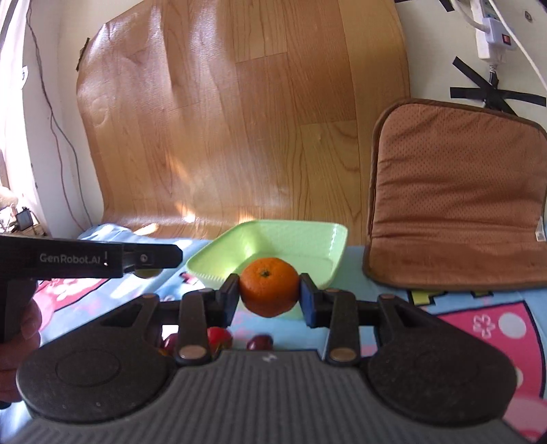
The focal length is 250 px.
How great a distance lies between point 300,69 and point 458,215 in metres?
0.345

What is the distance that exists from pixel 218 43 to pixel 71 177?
644 mm

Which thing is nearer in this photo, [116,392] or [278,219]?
[116,392]

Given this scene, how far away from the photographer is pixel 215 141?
1.448 feet

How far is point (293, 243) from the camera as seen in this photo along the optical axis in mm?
387

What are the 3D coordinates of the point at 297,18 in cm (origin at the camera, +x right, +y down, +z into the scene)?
(4.8, -31.1, 30.3)

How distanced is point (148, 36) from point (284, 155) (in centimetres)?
39.2

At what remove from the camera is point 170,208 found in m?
0.559

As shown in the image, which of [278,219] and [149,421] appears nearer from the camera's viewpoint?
[149,421]

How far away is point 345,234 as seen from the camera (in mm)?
325

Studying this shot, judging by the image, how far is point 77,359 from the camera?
1.69 inches

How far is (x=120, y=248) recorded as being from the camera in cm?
11.5

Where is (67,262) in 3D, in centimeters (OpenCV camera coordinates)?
(-9.1, 2.0, 8.9)

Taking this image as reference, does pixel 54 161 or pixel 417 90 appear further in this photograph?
pixel 54 161

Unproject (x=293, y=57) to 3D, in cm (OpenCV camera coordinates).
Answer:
(4.0, -24.5, 32.8)

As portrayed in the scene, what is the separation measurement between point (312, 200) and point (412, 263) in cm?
20.5

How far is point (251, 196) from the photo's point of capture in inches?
18.83

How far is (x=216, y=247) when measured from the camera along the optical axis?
1.154 ft

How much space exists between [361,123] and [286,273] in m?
0.316

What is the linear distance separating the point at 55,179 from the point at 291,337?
2.684 ft

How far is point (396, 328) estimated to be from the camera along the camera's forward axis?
63mm

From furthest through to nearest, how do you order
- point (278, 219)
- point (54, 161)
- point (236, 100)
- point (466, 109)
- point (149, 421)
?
point (54, 161), point (278, 219), point (236, 100), point (466, 109), point (149, 421)

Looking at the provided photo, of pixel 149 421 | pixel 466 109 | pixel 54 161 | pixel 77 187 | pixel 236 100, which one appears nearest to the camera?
pixel 149 421
